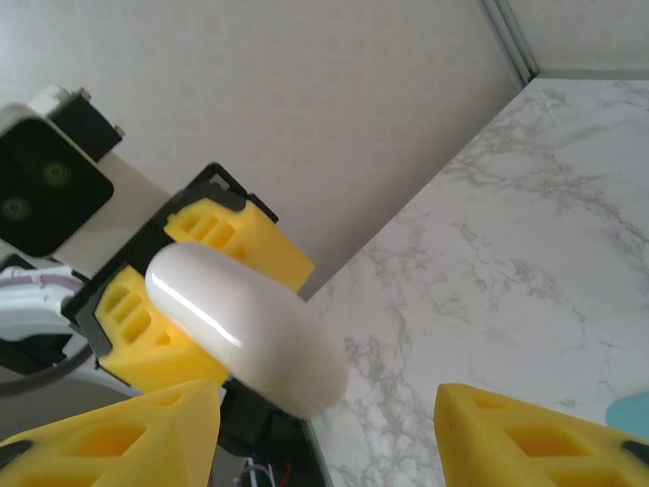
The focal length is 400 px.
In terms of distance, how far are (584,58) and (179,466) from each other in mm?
861

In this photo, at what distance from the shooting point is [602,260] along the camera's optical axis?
1.488 feet

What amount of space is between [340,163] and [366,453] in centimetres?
50.8

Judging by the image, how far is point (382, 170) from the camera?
81.9 cm

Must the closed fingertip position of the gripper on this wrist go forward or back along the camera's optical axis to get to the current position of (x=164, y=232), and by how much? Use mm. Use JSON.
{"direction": "forward", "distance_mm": 70}

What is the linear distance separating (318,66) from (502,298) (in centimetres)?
48.6

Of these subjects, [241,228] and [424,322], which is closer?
[241,228]

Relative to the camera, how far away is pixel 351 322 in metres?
0.679

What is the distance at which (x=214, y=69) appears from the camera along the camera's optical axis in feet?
2.092

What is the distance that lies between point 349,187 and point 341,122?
0.424 ft

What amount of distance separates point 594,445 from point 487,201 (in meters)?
0.628

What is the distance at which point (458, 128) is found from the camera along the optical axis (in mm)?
837

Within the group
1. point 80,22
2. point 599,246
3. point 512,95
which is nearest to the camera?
point 599,246

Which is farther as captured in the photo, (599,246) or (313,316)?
(599,246)

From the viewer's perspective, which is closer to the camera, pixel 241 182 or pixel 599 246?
pixel 599 246

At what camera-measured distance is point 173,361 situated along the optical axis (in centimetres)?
10.7

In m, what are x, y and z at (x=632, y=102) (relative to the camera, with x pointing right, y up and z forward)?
(0.442, 0.207, 0.570)

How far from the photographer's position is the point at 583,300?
1.443 ft

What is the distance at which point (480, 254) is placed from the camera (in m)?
0.582

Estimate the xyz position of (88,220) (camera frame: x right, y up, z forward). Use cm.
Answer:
(-9.2, 1.0, 15.4)

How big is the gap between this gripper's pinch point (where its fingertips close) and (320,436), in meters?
0.529

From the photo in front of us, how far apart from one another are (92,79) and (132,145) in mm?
106

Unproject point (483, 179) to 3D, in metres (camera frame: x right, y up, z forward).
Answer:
(0.271, 0.116, 0.683)

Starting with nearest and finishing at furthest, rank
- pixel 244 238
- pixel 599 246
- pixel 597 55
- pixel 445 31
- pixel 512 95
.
pixel 244 238 → pixel 599 246 → pixel 597 55 → pixel 445 31 → pixel 512 95

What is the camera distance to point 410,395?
0.512 m

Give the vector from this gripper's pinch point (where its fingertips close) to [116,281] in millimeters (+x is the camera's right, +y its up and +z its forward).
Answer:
(-76, 23, 52)

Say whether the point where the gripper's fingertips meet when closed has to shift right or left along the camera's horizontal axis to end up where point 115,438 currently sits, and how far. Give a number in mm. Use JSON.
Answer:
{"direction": "left", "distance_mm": 38}
